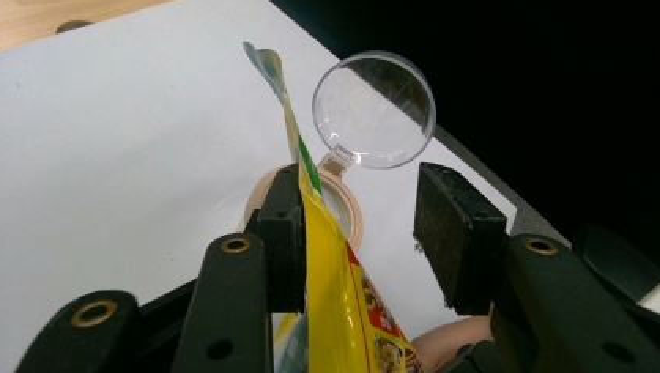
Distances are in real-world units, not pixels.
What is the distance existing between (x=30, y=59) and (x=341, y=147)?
29.1cm

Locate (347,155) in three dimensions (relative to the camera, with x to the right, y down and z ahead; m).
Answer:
(0.012, -0.023, 0.246)

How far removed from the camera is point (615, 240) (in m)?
0.408

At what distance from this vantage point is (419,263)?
36.1 cm

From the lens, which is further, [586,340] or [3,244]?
[3,244]

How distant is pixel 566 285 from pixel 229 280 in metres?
0.061

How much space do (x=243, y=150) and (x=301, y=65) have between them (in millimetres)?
166

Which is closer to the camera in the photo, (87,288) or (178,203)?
(87,288)

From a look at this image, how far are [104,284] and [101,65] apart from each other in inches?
8.39

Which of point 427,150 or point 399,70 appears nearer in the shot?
point 399,70

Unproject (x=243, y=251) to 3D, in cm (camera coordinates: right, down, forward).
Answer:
(-1.8, 1.3, 7.1)

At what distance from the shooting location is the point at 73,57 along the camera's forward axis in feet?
1.045

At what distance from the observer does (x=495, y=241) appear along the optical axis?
2.98 inches

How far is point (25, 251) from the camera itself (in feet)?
0.761

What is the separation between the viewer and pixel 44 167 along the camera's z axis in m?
0.262

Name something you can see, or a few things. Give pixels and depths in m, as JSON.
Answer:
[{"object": "small beige container", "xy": [348, 205], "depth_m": 0.245}]

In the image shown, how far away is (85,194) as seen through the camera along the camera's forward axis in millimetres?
264

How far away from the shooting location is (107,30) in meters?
0.349
